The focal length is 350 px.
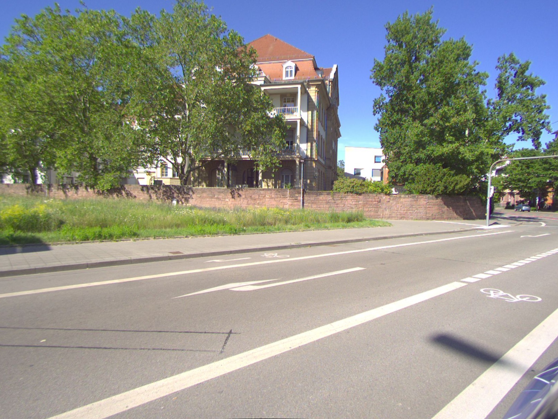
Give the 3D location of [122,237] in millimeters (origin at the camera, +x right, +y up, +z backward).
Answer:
(-5168, -892, -11297)

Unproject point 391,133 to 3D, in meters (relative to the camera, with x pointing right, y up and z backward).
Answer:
(12.85, 8.38, -40.05)

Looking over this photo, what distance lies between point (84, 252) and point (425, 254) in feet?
32.4

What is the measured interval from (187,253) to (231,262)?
1.46 m

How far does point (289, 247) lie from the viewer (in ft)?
39.9

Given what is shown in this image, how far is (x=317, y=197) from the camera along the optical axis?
30.1 m

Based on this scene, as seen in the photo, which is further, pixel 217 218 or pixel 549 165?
pixel 549 165

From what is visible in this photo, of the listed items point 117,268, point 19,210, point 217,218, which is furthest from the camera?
point 217,218

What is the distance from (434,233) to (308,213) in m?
7.00

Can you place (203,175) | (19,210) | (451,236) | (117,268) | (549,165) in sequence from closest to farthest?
(117,268) → (19,210) → (451,236) → (203,175) → (549,165)

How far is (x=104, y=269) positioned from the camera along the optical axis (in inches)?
304

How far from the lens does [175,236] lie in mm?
12414

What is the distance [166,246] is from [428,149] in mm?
29689

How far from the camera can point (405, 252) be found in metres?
11.5

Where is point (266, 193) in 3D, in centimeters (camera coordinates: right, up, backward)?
(-111, 136, -3043)

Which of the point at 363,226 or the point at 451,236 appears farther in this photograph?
the point at 363,226

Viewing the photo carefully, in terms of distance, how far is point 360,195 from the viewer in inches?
1195

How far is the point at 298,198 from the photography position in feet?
98.9

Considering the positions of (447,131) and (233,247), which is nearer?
(233,247)

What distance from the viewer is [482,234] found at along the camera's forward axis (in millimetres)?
19252

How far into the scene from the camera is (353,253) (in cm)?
1096

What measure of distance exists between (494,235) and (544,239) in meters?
2.13

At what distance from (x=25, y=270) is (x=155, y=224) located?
675 cm
